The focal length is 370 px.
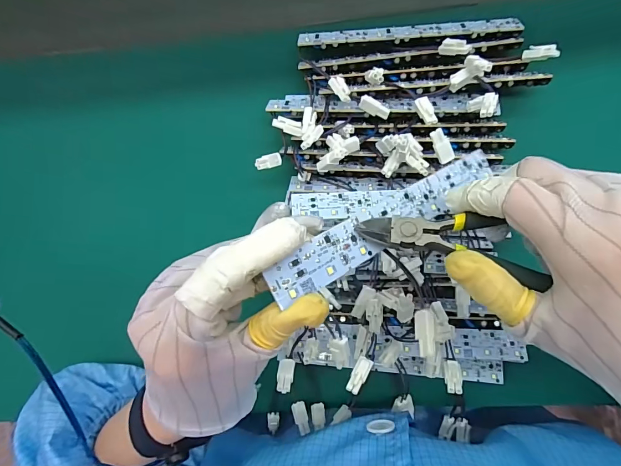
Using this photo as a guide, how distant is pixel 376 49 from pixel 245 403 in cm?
30.6

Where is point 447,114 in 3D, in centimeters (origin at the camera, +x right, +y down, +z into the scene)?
(11.6, -10.0, 31.2)

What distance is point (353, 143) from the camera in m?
0.300

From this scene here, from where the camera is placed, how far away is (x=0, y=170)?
49.5 cm

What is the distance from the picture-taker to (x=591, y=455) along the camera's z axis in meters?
0.264

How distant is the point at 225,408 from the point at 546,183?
0.639ft

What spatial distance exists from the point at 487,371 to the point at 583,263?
7.93 inches

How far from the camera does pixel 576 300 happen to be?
0.499ft

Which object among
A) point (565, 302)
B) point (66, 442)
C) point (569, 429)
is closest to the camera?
point (565, 302)

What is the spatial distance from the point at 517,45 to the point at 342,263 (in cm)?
27.0

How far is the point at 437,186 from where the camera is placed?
0.236m

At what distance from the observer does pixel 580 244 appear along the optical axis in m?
0.147

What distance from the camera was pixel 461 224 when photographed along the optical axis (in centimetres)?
19.0

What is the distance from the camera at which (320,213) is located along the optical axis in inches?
11.32

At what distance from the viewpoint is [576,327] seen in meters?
0.156

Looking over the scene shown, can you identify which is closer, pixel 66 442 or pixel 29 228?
pixel 66 442

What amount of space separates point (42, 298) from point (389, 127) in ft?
1.955

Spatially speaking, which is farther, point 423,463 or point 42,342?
point 42,342

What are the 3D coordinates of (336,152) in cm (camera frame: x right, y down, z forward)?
(1.9, -6.0, 27.2)

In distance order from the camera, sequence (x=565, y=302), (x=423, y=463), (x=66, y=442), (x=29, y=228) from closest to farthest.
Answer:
(x=565, y=302)
(x=423, y=463)
(x=66, y=442)
(x=29, y=228)

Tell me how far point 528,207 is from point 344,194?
153 millimetres

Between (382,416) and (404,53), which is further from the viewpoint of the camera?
(404,53)

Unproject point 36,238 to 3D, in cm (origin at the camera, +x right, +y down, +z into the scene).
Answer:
(-42.0, 0.9, 56.2)
